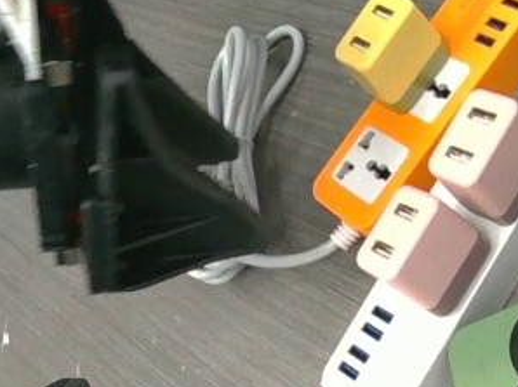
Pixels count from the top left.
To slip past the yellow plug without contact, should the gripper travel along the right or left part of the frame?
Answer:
left
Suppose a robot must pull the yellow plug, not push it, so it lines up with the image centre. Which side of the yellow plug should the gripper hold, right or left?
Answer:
left
